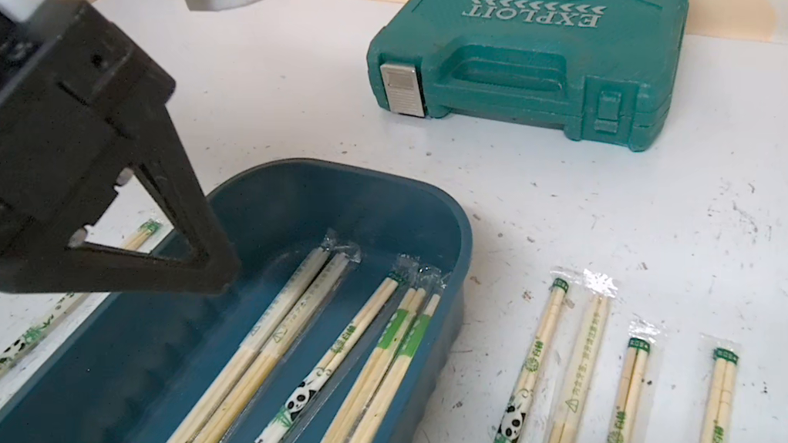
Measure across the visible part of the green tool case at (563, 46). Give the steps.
Actual size: about 23.9 cm
Edge pixels: (393, 20), (676, 64)
Apparent size = sqrt((676 - 393)^2 + (64 - 20)^2) = 286 px
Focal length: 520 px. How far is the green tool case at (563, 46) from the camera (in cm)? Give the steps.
Depth = focal length * actual size / apparent size = 520 * 23.9 / 286 = 43.5 cm
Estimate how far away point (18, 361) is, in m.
0.323
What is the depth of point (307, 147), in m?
0.444
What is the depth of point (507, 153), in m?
0.412
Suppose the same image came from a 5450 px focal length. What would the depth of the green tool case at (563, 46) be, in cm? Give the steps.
Depth = focal length * actual size / apparent size = 5450 * 23.9 / 286 = 455.4 cm
